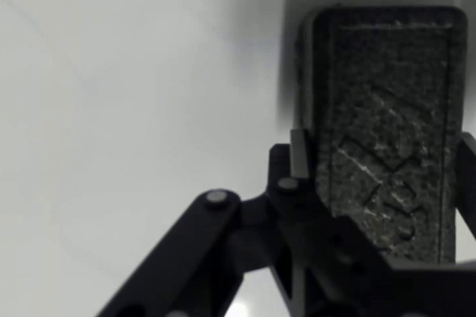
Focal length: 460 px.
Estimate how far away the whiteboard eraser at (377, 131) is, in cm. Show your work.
Physical size ≈ 4.9 cm
Edge pixels: (310, 129), (457, 135)
Size in the image = √((457 - 310)² + (135 - 129)²) = 147 px
Distance from the camera = focal length × physical size / size in the image = 460 × 4.9 / 147 = 15.3 cm
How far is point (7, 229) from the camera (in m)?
0.17
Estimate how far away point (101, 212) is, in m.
0.17
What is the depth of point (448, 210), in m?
0.15
